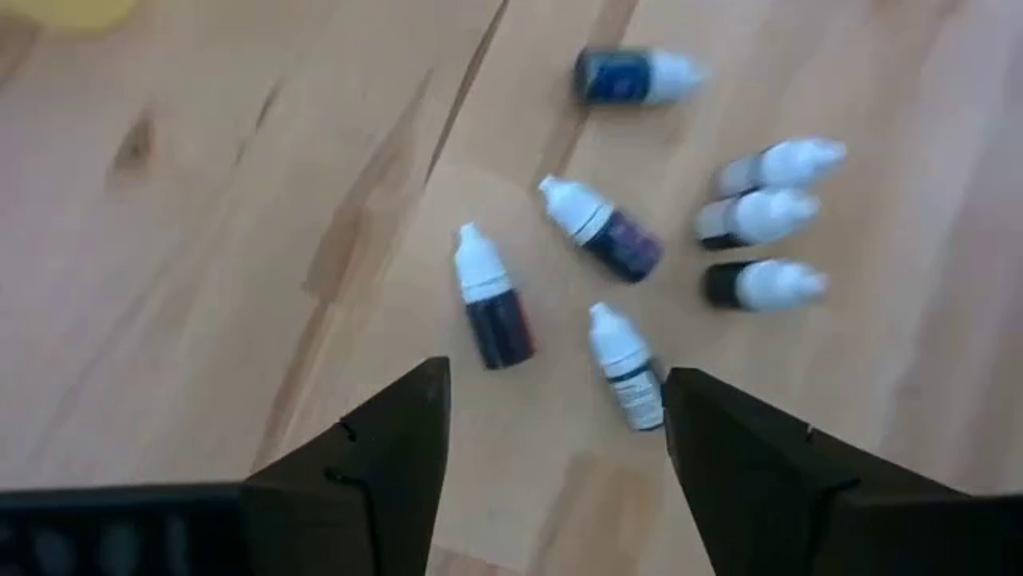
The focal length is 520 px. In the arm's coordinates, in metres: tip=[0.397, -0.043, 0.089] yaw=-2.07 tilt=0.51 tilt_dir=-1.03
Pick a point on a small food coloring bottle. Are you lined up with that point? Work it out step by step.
Small food coloring bottle: pixel (499, 322)
Spot straight below the gripper: (495, 367)
Gap right in the picture ≈ 0.000 m
Gap up in the picture ≈ 0.014 m
Picture right, in the arm's axes = (cos(yaw), sin(yaw)) = (cos(-2.07), sin(-2.07)) = (-0.479, -0.878)
Picture up, in the arm's axes = (-sin(yaw), cos(yaw)) = (0.878, -0.479)
Move = gap right * picture right + gap up * picture up = 0.000 * (-0.479, -0.878) + 0.014 * (0.878, -0.479) = (0.012, -0.007) m
Target = tip + move = (0.397, -0.043) + (0.012, -0.007) = (0.409, -0.050) m
Distance to move = sqrt(0.012^2 + (-0.007)^2) = 0.014 m
Lined up (within 0.02 m)? 0.014 < 0.02, so yes
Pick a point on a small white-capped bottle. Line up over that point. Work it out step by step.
Small white-capped bottle: pixel (630, 368)
Spot straight below the gripper: (495, 367)
Gap right in the picture ≈ 0.047 m
Gap up in the picture ≈ -0.002 m
Picture right, in the arm's axes = (cos(yaw), sin(yaw)) = (cos(-2.07), sin(-2.07)) = (-0.479, -0.878)
Picture up, in the arm's axes = (-sin(yaw), cos(yaw)) = (0.878, -0.479)
Move = gap right * picture right + gap up * picture up = 0.047 * (-0.479, -0.878) + (-0.002) * (0.878, -0.479) = (-0.024, -0.040) m
Target = tip + move = (0.397, -0.043) + (-0.024, -0.040) = (0.373, -0.083) m
Distance to move = sqrt((-0.024)^2 + (-0.040)^2) = 0.047 m
Lined up to begin with (within 0.02 m)? 0.047 >= 0.02, so no
